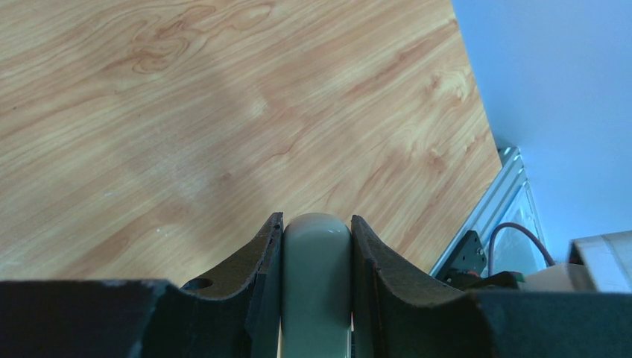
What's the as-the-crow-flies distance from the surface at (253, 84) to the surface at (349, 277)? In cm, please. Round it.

21 cm

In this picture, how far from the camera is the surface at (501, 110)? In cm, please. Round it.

56 cm

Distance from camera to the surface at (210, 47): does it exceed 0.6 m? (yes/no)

no

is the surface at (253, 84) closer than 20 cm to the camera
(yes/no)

no

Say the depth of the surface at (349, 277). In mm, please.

121 mm

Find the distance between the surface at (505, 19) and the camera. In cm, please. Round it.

48 cm

